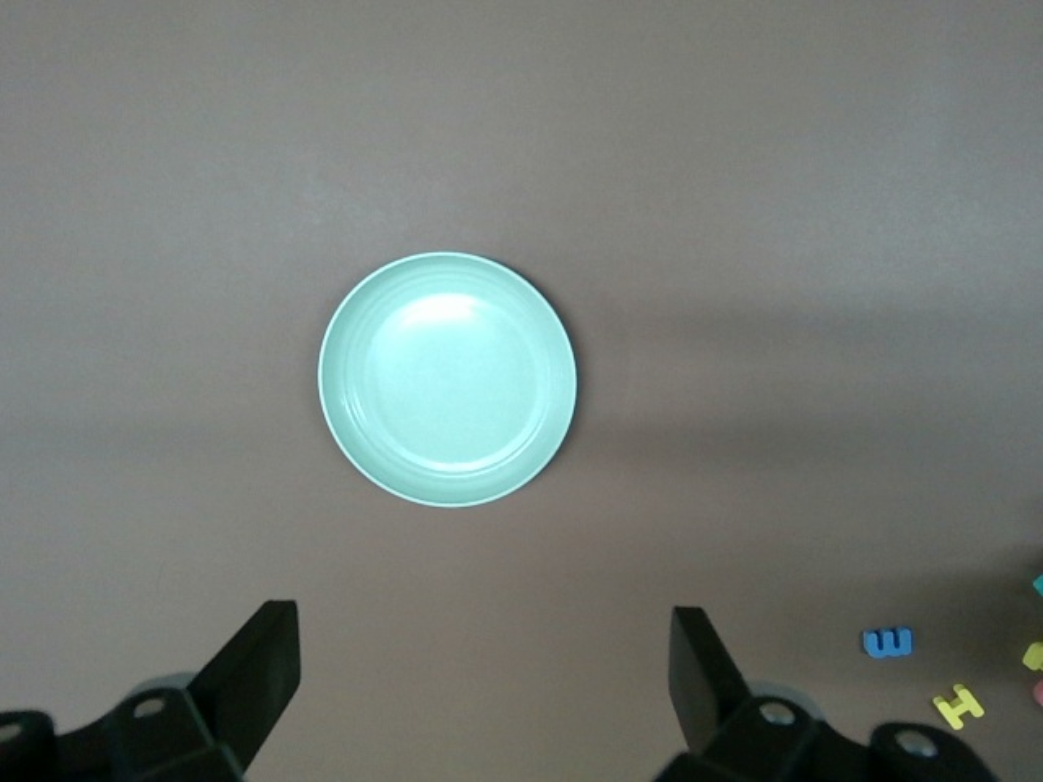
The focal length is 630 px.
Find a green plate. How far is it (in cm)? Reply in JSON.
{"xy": [445, 377], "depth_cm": 50.7}
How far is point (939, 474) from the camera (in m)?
0.513
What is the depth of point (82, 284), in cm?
50.6
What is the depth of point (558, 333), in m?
0.478
